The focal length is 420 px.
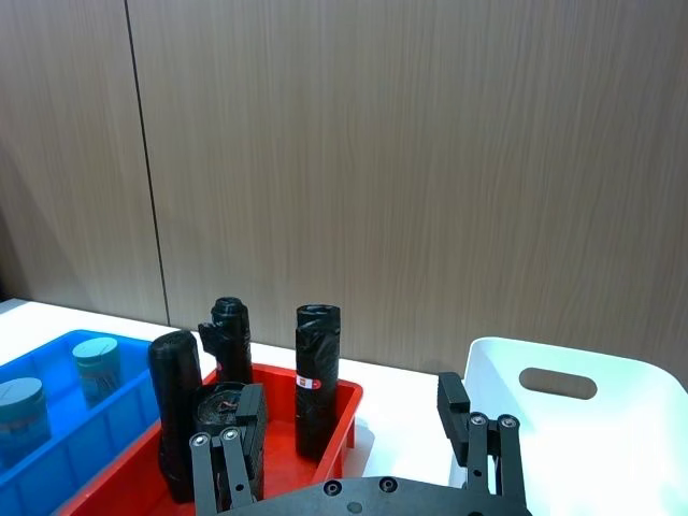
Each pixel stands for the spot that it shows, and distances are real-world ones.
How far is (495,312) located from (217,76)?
49.9 cm

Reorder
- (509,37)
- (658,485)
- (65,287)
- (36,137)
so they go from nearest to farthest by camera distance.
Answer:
(658,485)
(509,37)
(36,137)
(65,287)

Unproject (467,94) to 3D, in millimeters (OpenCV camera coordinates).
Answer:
(147, -193, 495)

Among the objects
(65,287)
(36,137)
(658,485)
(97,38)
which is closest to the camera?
(658,485)

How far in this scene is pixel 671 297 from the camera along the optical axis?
49.4cm

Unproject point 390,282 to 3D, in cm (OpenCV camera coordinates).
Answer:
(6.8, 3.3, 59.8)

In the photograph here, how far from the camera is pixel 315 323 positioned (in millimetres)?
419

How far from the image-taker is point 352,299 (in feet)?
2.052

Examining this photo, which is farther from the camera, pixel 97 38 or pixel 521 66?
pixel 97 38

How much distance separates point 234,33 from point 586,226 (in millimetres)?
509

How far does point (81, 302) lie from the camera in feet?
2.615

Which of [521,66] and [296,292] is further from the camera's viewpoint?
[296,292]

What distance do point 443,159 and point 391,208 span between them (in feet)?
0.297

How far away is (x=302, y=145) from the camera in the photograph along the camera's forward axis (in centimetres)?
57.7

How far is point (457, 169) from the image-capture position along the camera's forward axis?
0.524 meters

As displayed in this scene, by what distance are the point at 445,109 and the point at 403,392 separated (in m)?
0.372

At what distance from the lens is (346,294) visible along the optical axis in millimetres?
625

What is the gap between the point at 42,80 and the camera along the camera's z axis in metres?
0.665

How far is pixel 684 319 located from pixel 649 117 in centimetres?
24.2

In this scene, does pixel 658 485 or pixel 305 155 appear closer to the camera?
pixel 658 485

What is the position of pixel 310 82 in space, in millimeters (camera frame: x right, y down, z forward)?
(-42, -229, 547)

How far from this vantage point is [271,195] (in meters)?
0.614

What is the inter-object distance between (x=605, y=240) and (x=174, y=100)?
60.7cm
